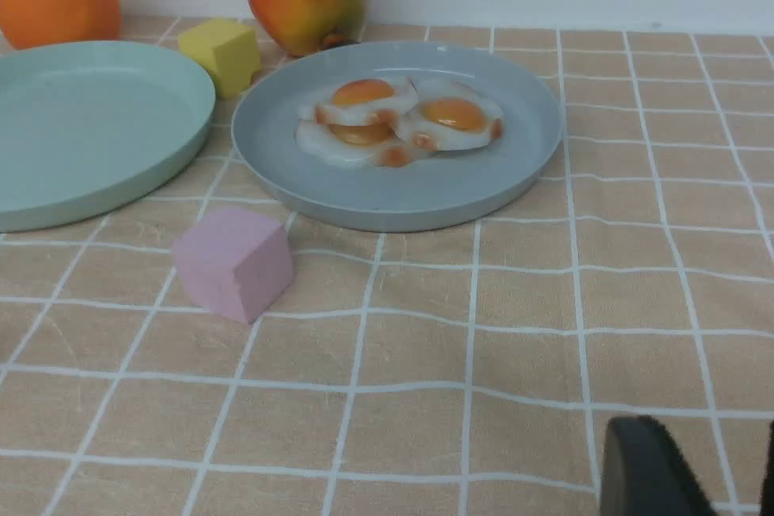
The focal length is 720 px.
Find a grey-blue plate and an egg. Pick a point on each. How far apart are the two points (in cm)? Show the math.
Grey-blue plate: at (434, 194), depth ≈ 38.5 cm
Egg: at (368, 101), depth ≈ 41.2 cm
Gap in the image plane ≈ 6.9 cm
Depth gap = 41.2 - 38.5 = 2.7 cm
Distance = √(gap in the image plane² + depth gap²) = √(6.9² + 2.7²) = 7.4 cm
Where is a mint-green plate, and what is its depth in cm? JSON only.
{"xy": [58, 129], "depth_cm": 43.4}
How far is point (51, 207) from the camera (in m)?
0.353
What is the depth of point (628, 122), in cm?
43.9
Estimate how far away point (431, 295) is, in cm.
33.1
